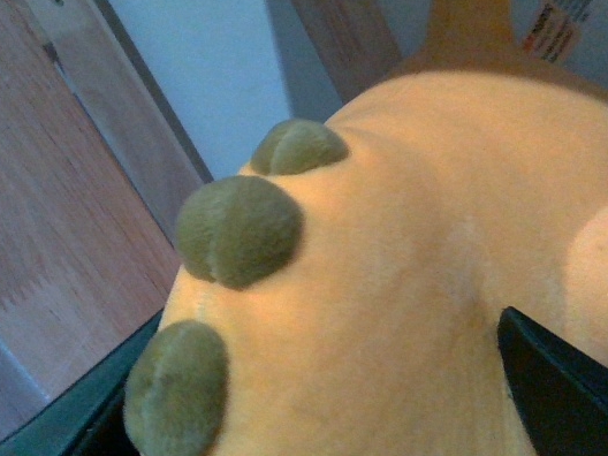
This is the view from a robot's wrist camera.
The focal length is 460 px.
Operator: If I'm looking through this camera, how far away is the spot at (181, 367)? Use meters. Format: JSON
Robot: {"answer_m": 0.063}
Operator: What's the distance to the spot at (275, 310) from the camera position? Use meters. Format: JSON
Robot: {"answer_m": 0.068}
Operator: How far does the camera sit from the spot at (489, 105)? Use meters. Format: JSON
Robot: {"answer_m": 0.131}
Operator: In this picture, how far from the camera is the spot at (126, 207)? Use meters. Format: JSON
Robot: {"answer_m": 0.172}
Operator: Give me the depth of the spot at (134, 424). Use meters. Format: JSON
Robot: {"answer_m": 0.063}
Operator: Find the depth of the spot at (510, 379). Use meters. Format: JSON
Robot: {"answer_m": 0.092}
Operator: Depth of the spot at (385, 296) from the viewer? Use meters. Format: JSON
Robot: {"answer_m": 0.077}
